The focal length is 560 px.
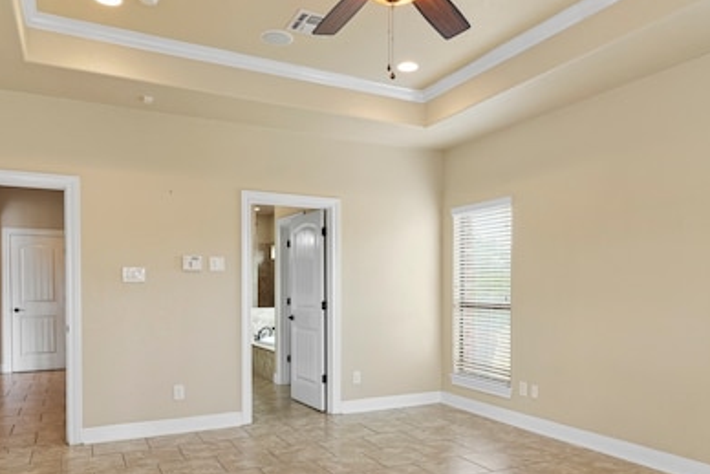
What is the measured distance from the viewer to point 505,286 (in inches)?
213

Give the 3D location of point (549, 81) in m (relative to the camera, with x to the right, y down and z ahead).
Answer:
(1.43, -1.12, 4.19)

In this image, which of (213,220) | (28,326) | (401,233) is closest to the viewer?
(213,220)

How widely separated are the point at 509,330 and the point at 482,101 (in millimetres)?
2139

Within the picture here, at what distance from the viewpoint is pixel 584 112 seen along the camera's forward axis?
15.2 ft

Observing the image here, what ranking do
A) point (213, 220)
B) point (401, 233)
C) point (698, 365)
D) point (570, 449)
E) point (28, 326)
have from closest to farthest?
point (698, 365)
point (570, 449)
point (213, 220)
point (401, 233)
point (28, 326)

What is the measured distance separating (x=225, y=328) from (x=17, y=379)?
15.2 ft

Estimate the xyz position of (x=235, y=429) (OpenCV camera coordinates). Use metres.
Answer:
(-1.09, 1.75, 4.95)

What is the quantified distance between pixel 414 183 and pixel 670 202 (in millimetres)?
2749

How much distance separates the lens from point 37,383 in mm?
7523

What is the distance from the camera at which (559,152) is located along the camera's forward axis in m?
4.83

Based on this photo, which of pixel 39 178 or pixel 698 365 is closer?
pixel 698 365

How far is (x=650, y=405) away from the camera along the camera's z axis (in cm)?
392

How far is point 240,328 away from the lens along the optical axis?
5140mm

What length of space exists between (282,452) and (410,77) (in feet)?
11.0

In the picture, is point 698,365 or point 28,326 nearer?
point 698,365

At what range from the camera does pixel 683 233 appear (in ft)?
12.5

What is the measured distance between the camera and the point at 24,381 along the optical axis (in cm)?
766

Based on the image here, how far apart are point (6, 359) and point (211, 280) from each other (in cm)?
543

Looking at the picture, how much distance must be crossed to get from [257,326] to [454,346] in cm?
409

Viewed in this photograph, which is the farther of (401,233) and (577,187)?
(401,233)

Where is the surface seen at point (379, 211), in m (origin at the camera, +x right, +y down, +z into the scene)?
(0.26, -0.25, 5.94)

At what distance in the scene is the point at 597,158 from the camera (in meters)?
4.49
